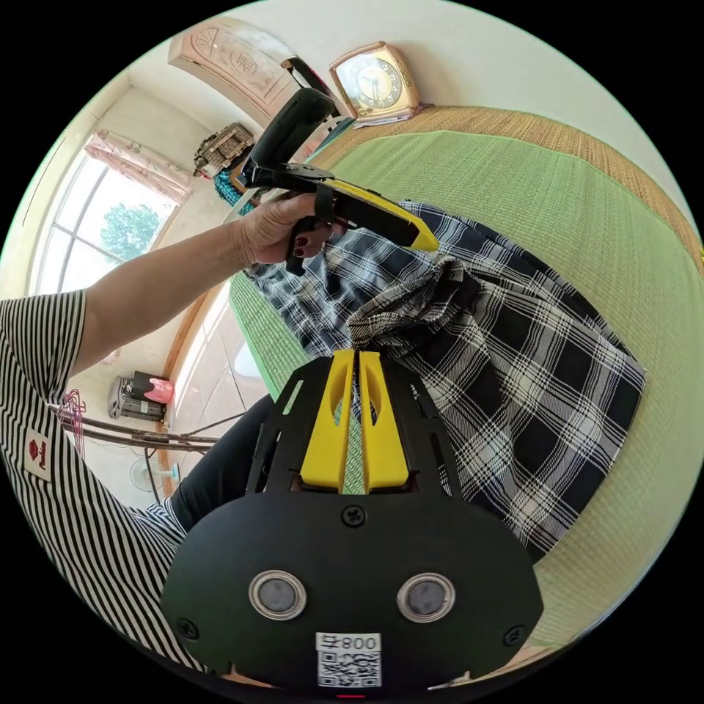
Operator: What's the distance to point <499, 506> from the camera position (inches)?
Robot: 5 inches.
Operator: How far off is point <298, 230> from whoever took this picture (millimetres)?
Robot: 174 millimetres.
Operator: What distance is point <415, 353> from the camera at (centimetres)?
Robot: 19 centimetres.
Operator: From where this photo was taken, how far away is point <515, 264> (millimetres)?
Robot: 164 millimetres.
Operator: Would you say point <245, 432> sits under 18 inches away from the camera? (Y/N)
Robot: Y.
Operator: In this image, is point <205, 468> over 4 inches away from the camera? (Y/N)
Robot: Y.
